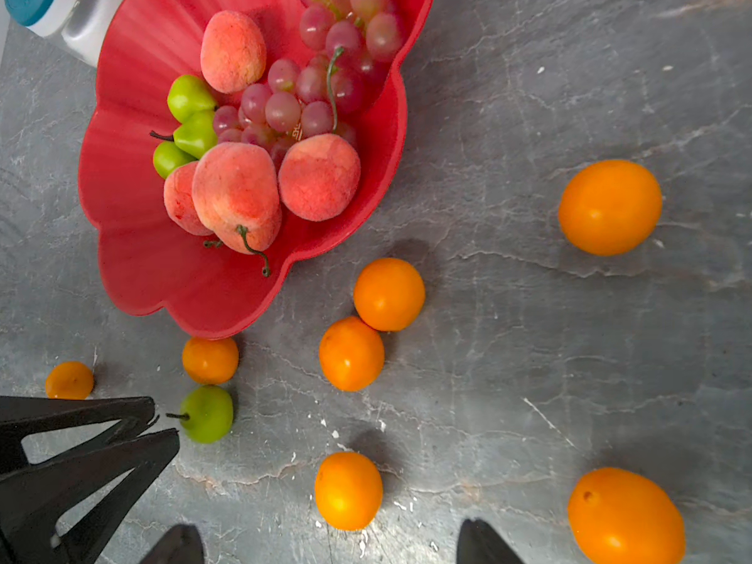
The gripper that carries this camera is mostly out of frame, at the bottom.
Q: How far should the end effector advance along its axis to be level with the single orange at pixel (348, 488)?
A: 6.9 cm
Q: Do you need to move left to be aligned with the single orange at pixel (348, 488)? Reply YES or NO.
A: NO
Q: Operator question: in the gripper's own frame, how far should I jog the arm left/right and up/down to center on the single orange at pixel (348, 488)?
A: right: 1.1 cm; down: 6.5 cm
